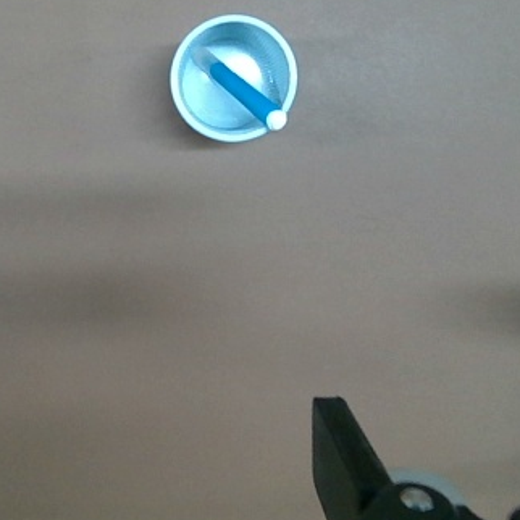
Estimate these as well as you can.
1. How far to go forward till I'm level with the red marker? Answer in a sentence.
No red marker in view, so I can't say.
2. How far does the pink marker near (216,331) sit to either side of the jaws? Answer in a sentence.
I can't see the pink marker here.
